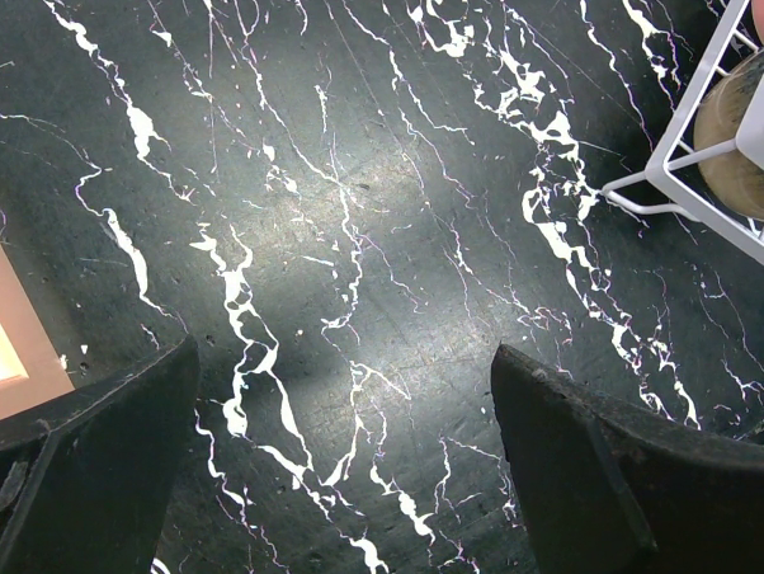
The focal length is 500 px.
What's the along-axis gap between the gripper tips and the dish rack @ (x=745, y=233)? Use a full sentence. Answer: Counting only the direction the gripper points, the dish rack @ (x=745, y=233) is ahead of the jaw tips by 11.8 centimeters.
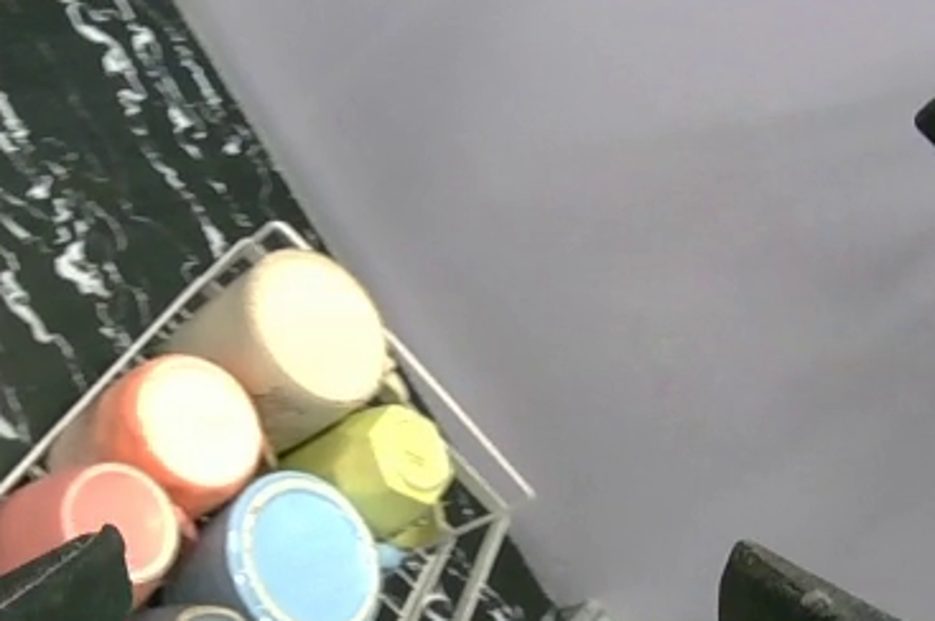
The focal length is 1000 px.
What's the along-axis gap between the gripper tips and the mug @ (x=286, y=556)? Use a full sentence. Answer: Counting only the direction the gripper points, the mug @ (x=286, y=556) is ahead of the jaw tips by 20.5 centimeters.
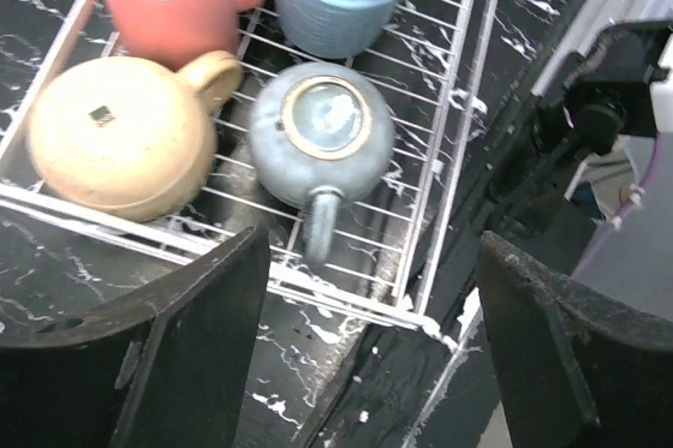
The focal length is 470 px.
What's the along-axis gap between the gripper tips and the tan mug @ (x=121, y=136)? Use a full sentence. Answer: Counting only the direction the gripper points, the tan mug @ (x=121, y=136) is ahead of the jaw tips by 9.7 centimeters.
